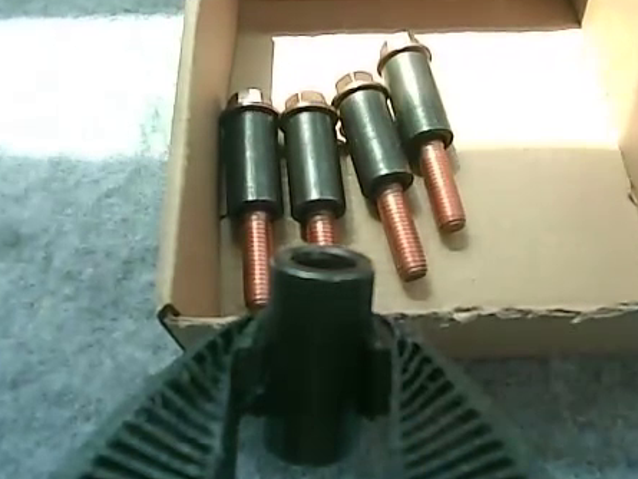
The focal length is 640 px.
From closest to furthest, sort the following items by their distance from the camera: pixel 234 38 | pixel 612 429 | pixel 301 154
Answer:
pixel 612 429 < pixel 301 154 < pixel 234 38

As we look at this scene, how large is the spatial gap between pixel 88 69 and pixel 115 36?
0.062 feet

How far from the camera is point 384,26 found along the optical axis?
0.25 meters

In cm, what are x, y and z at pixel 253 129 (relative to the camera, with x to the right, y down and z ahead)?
(-2.1, -3.6, 21.0)

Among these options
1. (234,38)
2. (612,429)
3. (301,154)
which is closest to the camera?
(612,429)

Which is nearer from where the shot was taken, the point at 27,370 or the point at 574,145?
the point at 27,370

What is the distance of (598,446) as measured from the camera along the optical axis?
0.18 m

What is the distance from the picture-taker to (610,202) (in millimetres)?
217

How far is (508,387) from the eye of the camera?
0.19m

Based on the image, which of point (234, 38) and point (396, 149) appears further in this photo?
point (234, 38)

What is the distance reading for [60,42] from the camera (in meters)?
0.25

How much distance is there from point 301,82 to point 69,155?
3.40 inches

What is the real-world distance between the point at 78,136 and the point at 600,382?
19.0 cm

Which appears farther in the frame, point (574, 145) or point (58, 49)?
point (58, 49)

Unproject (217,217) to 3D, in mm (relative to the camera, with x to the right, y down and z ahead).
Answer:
(-32, -7, 207)

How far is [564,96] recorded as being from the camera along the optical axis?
23.8 centimetres

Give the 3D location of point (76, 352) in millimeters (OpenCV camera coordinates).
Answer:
(-71, 33, 196)

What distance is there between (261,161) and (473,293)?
79mm

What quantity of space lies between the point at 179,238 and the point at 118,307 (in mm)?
54

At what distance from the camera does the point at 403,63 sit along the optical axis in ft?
0.73

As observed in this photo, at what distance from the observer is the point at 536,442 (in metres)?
0.18

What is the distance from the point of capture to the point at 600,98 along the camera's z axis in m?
0.24

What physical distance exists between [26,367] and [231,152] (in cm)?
8.7
